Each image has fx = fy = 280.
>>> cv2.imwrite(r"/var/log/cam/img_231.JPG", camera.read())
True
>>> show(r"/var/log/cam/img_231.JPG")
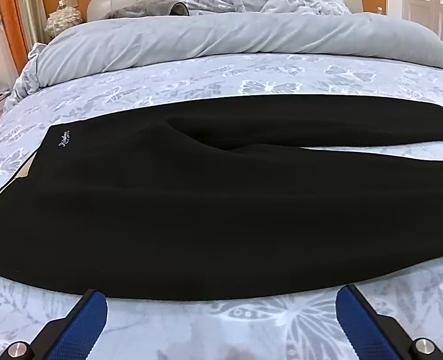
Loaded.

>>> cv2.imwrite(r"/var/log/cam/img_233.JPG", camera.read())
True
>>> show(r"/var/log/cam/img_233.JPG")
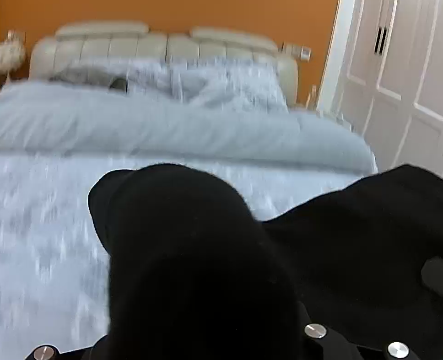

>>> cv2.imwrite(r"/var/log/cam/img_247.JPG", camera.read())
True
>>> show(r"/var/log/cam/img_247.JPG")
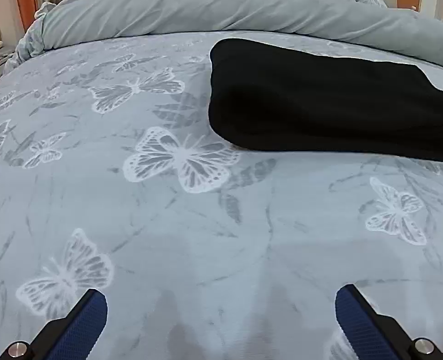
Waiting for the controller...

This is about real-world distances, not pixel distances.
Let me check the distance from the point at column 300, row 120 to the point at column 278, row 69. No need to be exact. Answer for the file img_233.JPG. Around 90 cm.
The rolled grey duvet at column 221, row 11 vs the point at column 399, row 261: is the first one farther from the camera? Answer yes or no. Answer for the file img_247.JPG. yes
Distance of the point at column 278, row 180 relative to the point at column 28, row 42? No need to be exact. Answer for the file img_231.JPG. Best guess: 217 cm.
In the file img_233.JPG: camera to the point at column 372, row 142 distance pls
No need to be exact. I'd estimate 194 cm.
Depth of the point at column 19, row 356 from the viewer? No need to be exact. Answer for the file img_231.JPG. Looks like 5 cm.
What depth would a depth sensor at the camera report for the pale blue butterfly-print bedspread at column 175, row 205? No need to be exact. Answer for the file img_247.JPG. It's 21 cm away.
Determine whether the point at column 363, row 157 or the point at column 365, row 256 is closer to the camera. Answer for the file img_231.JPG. Closer: the point at column 365, row 256
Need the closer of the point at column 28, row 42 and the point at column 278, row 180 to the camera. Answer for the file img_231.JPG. The point at column 278, row 180 is nearer the lens.
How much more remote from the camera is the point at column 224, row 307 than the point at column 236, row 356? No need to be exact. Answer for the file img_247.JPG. About 2 cm.
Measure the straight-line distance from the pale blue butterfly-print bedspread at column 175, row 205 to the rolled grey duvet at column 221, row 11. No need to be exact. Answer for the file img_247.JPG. 75 cm or so.
